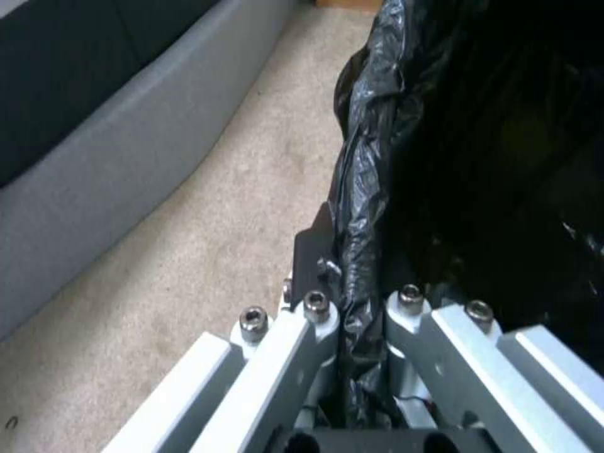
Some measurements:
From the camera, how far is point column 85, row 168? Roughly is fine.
That's 19 inches.
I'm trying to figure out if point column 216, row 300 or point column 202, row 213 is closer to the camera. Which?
Looks like point column 216, row 300.
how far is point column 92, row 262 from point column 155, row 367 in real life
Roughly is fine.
Approximately 10 inches.
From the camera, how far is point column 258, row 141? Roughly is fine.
28 inches from the camera.
